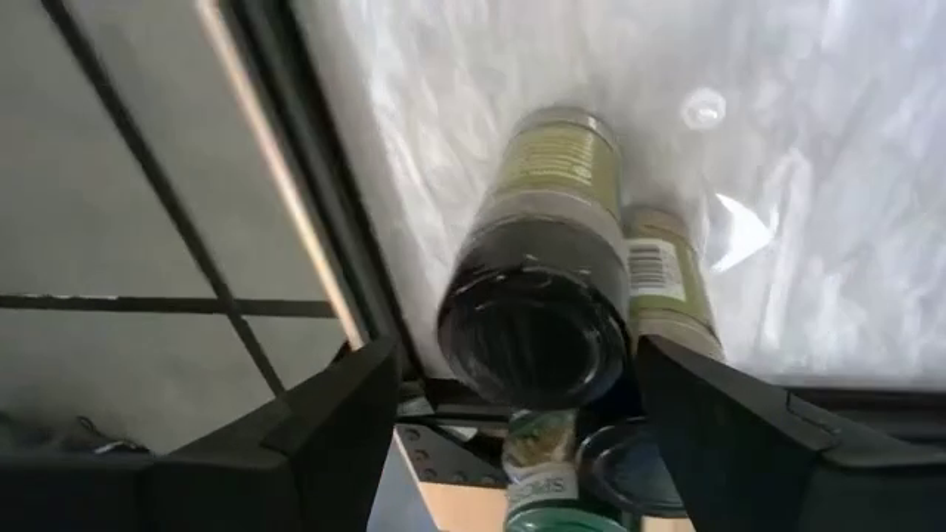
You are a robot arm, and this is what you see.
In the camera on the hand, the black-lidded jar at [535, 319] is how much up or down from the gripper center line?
up by 0.5 inches

